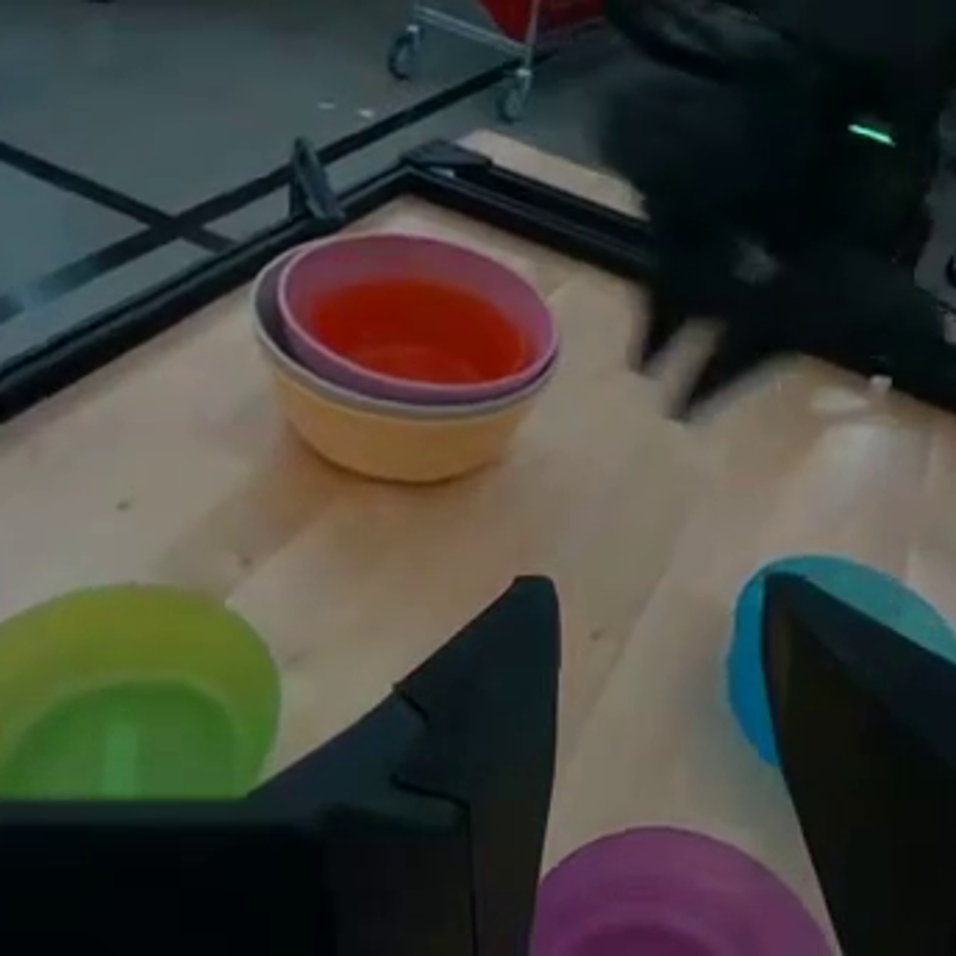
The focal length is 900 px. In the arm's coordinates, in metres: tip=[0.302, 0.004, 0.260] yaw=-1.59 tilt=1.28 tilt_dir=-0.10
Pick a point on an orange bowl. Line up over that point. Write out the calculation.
Orange bowl: pixel (404, 437)
Where the gripper would land: below the picture
Offset right in the picture ≈ -0.054 m
Offset up in the picture ≈ 0.299 m
Picture right, in the arm's axes = (cos(yaw), sin(yaw)) = (cos(-1.59), sin(-1.59)) = (-0.019, -1.000)
Picture up, in the arm's axes = (-sin(yaw), cos(yaw)) = (1.000, -0.019)
Move = offset right · picture right + offset up · picture up = -0.054 · (-0.019, -1.000) + 0.299 · (1.000, -0.019) = (0.300, 0.048) m
Goal = tip + move = (0.302, 0.004) + (0.300, 0.048) = (0.602, 0.052) m
Length of the move = √(0.300² + 0.048²) = 0.304 m
Lined up before the move (within 0.02 m)? 0.304 ≥ 0.02, so no
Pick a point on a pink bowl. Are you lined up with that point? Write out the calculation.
Pink bowl: pixel (309, 270)
Where the gripper would land: below the picture
Offset right in the picture ≈ -0.124 m
Offset up in the picture ≈ 0.380 m
Picture right, in the arm's axes = (cos(yaw), sin(yaw)) = (cos(-1.59), sin(-1.59)) = (-0.019, -1.000)
Picture up, in the arm's axes = (-sin(yaw), cos(yaw)) = (1.000, -0.019)
Move = offset right · picture right + offset up · picture up = -0.124 · (-0.019, -1.000) + 0.380 · (1.000, -0.019) = (0.382, 0.117) m
Goal = tip + move = (0.302, 0.004) + (0.382, 0.117) = (0.684, 0.121) m
Length of the move = √(0.382² + 0.117²) = 0.400 m
Lined up (within 0.02 m)? 0.400 ≥ 0.02, so no
